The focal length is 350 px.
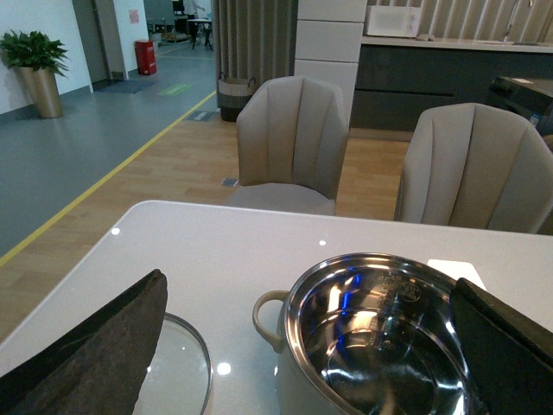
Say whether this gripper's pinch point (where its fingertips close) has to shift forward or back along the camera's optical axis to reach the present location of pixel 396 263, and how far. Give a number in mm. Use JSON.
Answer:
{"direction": "forward", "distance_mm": 344}

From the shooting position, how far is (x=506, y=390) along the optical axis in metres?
0.079

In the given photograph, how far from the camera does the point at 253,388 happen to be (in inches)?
17.55

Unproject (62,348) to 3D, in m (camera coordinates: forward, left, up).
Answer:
(0.067, 0.042, -0.027)

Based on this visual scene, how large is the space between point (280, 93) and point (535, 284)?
3.462 ft

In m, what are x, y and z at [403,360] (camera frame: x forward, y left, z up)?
(0.435, -0.161, -0.187)

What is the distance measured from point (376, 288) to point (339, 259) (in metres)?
0.064

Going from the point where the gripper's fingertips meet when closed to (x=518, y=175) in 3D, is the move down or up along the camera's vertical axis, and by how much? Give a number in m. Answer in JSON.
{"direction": "up", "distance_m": 0.137}

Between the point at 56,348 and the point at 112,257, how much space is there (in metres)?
0.674

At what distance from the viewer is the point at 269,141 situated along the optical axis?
148.4 cm

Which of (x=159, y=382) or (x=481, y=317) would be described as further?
(x=159, y=382)

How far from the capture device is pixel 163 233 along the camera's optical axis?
75.3 centimetres

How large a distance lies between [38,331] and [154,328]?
0.554 metres

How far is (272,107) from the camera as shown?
1401 mm

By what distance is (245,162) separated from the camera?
1518mm

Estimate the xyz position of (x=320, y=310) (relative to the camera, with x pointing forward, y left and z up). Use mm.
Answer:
(431, -55, -122)

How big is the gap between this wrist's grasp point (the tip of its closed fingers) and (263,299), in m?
0.315

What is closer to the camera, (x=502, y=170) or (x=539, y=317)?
(x=539, y=317)

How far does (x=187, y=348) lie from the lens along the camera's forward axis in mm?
491

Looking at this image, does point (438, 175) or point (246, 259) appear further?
point (438, 175)

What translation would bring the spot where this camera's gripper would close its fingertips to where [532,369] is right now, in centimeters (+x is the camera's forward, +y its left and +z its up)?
(-3.0, -4.5, -1.2)

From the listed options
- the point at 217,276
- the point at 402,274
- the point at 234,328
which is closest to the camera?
the point at 402,274

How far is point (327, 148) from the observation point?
4.580 ft

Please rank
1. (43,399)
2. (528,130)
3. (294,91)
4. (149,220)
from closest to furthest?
(43,399), (149,220), (528,130), (294,91)

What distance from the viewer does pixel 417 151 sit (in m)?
1.066
